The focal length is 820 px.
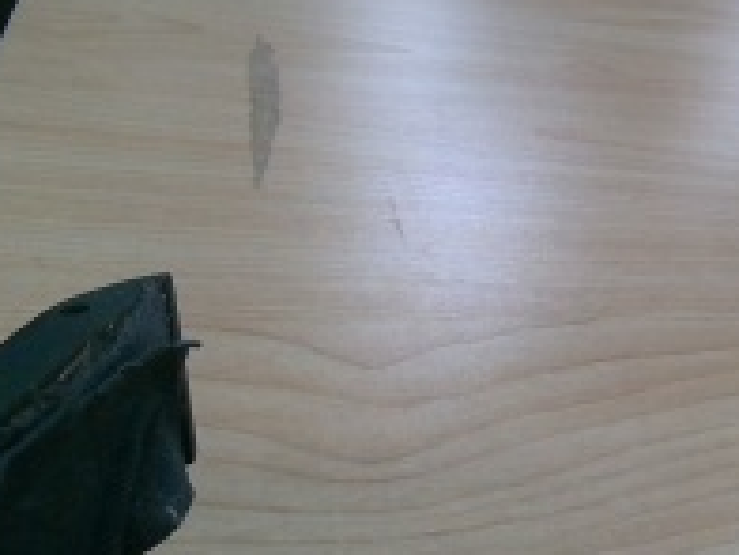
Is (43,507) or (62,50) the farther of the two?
(62,50)

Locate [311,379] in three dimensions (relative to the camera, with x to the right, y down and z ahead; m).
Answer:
(-0.011, 0.021, 0.173)

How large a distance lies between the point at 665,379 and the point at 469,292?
2.04 inches

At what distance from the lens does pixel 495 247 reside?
218 millimetres

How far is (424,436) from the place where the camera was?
164 millimetres

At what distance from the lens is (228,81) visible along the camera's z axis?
269mm

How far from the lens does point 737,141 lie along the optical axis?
29.0 cm

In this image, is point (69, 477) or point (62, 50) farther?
point (62, 50)

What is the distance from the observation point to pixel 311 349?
18.0 centimetres

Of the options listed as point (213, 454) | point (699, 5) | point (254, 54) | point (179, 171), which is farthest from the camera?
point (699, 5)

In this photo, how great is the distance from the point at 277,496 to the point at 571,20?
0.28 meters

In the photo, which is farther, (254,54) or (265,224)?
(254,54)

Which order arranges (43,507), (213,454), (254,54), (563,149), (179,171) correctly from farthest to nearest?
(254,54), (563,149), (179,171), (213,454), (43,507)

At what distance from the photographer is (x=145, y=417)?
0.08m

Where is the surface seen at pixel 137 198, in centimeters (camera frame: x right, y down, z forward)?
(-5.6, -2.0, 21.6)

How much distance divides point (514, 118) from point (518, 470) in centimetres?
15.2

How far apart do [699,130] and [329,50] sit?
139 mm

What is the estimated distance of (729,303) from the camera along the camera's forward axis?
0.689 feet

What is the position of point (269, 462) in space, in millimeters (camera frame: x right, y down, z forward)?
(-18, 34, 156)

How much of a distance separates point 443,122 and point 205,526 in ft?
0.53

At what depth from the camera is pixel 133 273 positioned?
194mm

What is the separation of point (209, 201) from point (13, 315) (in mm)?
56

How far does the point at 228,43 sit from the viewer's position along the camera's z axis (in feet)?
0.95
